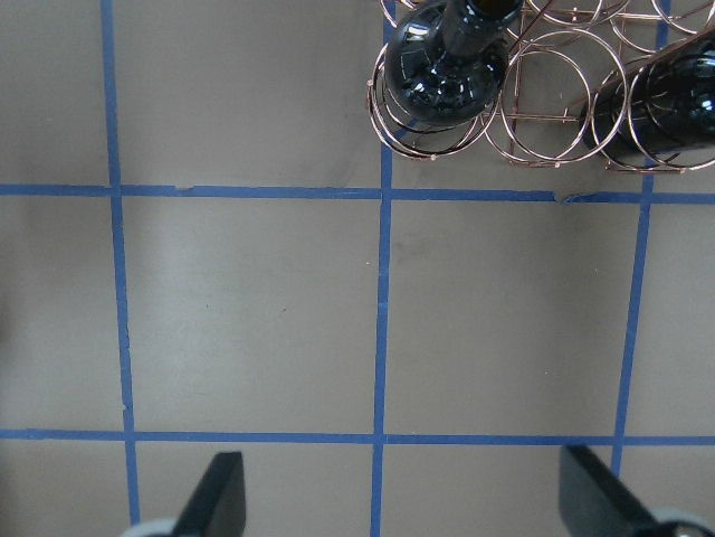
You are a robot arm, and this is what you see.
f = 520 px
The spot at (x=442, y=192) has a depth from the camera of 46.7 cm.
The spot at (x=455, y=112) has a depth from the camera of 29.8 cm.
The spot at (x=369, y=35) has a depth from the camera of 44.3 cm.
